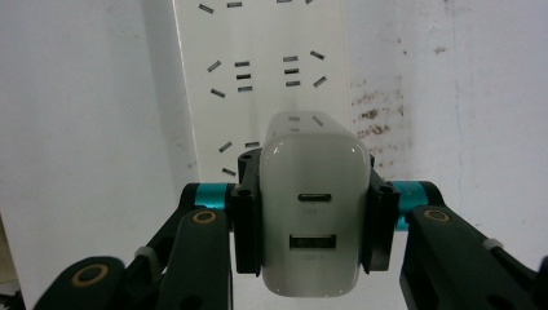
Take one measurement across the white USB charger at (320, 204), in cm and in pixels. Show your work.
Actual span ≈ 3.0 cm
Opposite edges: (261, 204), (365, 204)
Apparent span = 365 - 261 = 104 px
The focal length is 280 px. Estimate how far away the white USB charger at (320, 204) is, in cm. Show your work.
Depth = focal length · actual span / apparent span = 280 · 3.0 / 104 = 8.1 cm
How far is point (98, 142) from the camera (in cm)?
17.3
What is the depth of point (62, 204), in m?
0.177
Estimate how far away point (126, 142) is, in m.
0.174
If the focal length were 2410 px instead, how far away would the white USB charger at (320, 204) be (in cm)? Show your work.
Depth = focal length · actual span / apparent span = 2410 · 3.0 / 104 = 69.5 cm
